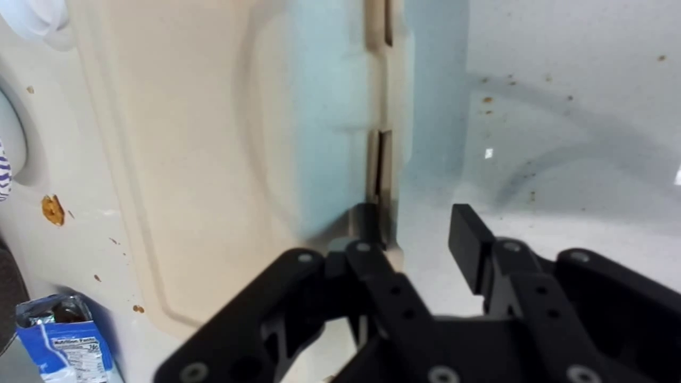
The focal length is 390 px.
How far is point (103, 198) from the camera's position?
0.367 metres

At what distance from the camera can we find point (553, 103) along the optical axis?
0.520 feet

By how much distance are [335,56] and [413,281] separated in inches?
5.37

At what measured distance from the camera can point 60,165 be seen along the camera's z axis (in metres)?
0.387

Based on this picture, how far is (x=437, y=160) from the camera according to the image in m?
0.192

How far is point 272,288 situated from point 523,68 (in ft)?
0.434

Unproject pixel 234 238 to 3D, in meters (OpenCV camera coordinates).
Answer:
(-0.047, 0.020, 0.170)

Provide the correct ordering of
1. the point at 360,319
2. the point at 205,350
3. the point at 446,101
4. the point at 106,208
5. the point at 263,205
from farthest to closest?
the point at 106,208, the point at 446,101, the point at 263,205, the point at 360,319, the point at 205,350

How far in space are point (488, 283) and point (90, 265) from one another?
0.449 metres

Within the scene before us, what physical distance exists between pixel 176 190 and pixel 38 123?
30.5 cm

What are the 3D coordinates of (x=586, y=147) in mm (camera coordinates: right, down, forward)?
(98, -18, 158)

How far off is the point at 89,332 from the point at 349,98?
454mm

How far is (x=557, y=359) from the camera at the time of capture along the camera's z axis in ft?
0.238

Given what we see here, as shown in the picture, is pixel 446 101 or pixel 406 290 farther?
pixel 446 101

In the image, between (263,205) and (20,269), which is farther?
(20,269)

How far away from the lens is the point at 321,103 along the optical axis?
0.143m

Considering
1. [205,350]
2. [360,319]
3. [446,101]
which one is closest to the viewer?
[205,350]

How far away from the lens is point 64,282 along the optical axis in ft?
1.610

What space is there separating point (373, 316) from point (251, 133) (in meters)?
0.089

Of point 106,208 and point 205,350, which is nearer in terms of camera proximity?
point 205,350

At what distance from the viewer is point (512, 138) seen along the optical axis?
0.171 metres

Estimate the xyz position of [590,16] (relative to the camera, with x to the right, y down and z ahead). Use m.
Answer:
(0.090, -0.065, 0.143)

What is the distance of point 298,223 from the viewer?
0.501 feet
